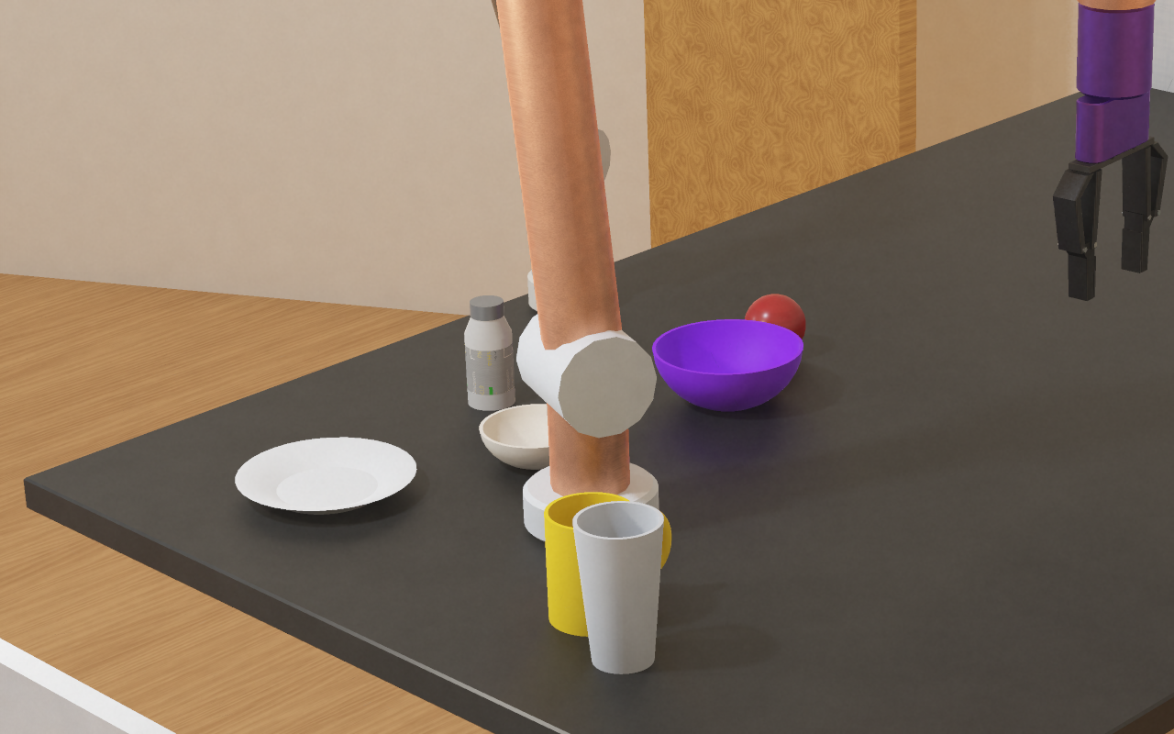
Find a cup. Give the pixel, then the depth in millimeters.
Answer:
[620, 582], 2101 millimeters

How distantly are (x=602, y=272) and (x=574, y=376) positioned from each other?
0.083m

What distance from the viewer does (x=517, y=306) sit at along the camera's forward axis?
284.9 cm

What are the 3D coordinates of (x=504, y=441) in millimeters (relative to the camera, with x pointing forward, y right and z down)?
(2517, -70, 64)

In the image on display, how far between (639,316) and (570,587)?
66.9cm

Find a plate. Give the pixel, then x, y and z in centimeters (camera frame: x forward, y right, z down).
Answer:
(326,474), at (248.0, -22.0, 9.1)

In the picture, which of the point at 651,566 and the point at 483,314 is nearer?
the point at 651,566

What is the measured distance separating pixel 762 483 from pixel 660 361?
0.182m

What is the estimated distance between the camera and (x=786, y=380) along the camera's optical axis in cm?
256.7

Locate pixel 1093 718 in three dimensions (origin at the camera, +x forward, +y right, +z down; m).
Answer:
(2.048, 0.353, 0.245)

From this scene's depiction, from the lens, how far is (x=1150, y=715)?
2061 mm

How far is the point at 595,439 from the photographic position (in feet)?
7.605

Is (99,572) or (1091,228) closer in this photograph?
(1091,228)

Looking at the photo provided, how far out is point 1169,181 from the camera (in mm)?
3130

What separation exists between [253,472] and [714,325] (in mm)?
455

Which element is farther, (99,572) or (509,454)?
(99,572)

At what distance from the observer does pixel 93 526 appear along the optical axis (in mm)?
2447

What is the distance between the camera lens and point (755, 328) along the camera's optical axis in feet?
8.689

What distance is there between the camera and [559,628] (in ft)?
7.230
